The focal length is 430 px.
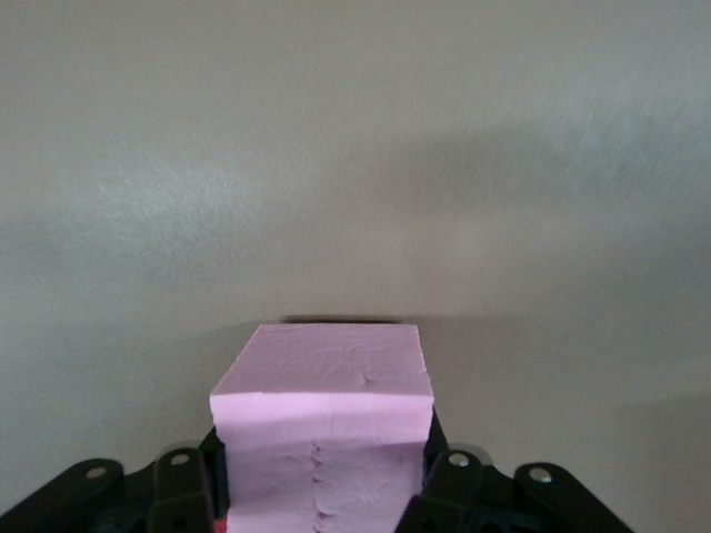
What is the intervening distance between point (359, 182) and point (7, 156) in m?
0.150

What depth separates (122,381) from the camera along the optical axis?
0.198 meters

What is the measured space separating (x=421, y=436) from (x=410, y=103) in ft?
0.398

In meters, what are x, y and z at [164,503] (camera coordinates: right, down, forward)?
(-0.041, 0.050, 0.091)

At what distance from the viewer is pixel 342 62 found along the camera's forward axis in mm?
166

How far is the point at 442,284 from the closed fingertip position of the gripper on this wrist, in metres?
0.074

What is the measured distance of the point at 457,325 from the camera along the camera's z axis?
0.184m

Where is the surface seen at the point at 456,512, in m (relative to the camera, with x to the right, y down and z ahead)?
(0.020, 0.049, 0.087)

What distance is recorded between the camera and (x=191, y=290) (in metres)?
0.187

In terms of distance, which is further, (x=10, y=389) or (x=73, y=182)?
(x=10, y=389)

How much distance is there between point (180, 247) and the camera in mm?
184

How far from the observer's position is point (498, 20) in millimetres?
160

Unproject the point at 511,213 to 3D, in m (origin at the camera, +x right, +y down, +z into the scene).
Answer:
(0.062, -0.023, 0.173)

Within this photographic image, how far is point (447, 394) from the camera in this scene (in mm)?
190

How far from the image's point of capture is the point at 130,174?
0.588ft

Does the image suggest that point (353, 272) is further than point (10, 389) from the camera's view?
No

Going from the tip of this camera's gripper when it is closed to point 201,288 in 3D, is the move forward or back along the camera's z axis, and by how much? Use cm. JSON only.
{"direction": "forward", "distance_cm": 2.3}

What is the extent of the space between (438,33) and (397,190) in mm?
60

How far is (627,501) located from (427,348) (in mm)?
118

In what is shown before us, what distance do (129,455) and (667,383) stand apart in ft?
0.811

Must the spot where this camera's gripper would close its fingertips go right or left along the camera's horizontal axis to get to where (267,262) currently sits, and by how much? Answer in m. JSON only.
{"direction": "left", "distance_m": 0.029}

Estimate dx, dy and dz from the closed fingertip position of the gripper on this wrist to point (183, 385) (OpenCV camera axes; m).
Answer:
(-0.070, -0.010, 0.032)

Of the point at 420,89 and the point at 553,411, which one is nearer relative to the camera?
the point at 420,89

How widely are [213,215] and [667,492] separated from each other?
23.5 centimetres

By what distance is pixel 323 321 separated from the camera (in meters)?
0.186
